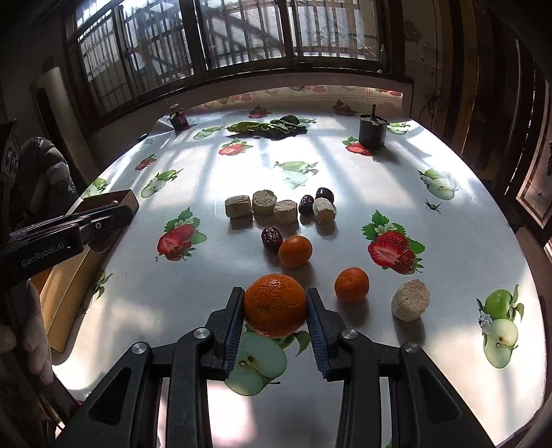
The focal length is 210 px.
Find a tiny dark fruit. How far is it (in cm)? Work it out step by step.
Pixel: (271, 237)
Edges: (269, 248), (274, 227)
Size in the image = sqrt((274 - 269)^2 + (248 - 227)^2) = 22 px
True size: about 2.4 cm
Depth = focal length * true size / size in the image = 210 * 2.4 / 22 = 22.9 cm
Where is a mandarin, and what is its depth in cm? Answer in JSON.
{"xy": [351, 285], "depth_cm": 16.2}
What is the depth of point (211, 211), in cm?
28.6
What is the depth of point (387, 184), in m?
0.284
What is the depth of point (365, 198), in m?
0.268
